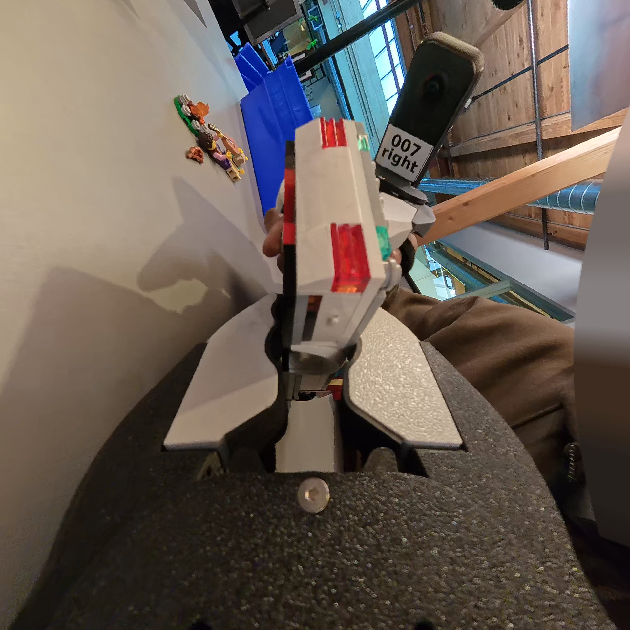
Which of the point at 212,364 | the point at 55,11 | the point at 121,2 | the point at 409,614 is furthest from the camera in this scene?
the point at 121,2

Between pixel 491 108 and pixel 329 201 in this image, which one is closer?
pixel 329 201

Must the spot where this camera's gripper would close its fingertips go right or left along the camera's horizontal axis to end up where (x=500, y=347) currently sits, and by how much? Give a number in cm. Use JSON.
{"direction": "right", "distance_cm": 22.4}

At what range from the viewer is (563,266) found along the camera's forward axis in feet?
9.19

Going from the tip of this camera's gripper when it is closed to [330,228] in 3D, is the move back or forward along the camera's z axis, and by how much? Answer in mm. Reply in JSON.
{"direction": "back", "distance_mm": 82}

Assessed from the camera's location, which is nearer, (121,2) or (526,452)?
(526,452)

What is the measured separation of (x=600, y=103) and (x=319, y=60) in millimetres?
1672

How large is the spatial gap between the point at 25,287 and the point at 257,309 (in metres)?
0.07

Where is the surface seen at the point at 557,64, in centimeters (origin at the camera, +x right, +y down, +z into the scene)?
(249.2, -258.0, 271.8)

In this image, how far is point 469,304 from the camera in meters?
0.37

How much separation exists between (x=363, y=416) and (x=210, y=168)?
265mm

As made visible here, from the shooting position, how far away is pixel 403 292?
0.44m

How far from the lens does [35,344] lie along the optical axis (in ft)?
0.27

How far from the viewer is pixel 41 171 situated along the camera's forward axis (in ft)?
0.33

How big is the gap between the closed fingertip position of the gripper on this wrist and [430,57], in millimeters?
172

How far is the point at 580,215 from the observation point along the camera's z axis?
10.114 feet

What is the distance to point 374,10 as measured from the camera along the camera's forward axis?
432.4 cm

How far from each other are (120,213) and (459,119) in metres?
6.18

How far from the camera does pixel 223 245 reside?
21.6cm

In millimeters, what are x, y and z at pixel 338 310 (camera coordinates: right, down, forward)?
(6, -1, 69)

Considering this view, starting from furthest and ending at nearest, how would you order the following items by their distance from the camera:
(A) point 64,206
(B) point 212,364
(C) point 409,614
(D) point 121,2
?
1. (D) point 121,2
2. (A) point 64,206
3. (B) point 212,364
4. (C) point 409,614

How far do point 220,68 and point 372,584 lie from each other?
570 mm

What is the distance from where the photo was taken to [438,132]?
0.630 ft

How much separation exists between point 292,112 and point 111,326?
1.276 feet

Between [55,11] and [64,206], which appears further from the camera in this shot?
[55,11]

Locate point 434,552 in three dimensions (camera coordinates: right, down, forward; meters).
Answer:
(0.019, 0.038, 0.043)

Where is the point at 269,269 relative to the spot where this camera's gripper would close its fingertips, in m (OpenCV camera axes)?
(-0.051, -0.041, 0.154)
